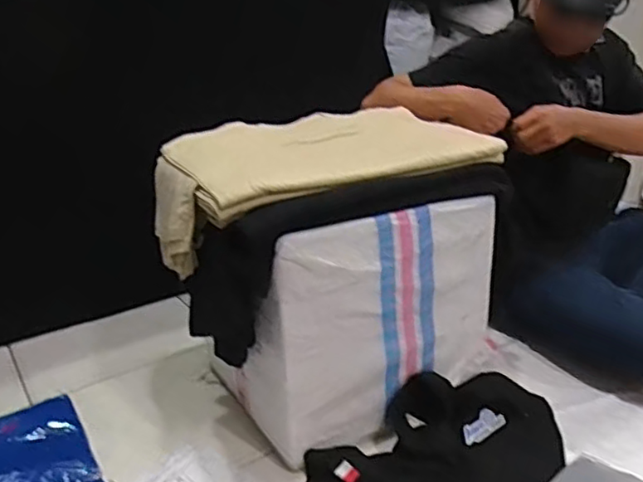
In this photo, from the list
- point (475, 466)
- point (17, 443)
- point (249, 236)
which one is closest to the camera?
point (249, 236)

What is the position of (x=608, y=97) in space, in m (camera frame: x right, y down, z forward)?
(0.595, -0.297, 1.261)

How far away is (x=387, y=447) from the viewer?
3.222 ft

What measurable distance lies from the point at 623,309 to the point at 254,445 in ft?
2.312

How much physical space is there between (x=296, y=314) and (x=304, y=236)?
0.364 ft

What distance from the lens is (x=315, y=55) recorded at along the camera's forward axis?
193.5cm

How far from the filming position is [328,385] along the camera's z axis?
0.931m

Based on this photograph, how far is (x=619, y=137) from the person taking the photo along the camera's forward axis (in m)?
1.189

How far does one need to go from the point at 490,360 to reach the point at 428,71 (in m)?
0.563

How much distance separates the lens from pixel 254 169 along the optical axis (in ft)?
2.817

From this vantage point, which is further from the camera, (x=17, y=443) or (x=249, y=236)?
(x=17, y=443)

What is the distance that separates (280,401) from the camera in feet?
3.094

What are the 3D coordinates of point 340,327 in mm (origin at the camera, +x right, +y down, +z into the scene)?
(28, 127, 905)

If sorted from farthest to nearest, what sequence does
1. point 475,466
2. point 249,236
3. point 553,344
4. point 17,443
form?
point 553,344
point 17,443
point 475,466
point 249,236

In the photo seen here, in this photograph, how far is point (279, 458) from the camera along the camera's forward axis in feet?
3.301

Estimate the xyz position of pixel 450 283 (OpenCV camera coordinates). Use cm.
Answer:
(21.1, 6.9, 100.0)

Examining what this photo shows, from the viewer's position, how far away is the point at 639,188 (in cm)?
201.0

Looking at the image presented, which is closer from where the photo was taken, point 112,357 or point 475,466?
point 475,466

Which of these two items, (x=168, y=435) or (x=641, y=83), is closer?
(x=168, y=435)

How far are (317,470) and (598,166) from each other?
83.8cm

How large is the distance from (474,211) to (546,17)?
17.15 inches

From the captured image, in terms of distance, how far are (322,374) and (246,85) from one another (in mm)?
1388

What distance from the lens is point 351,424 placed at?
0.980 meters
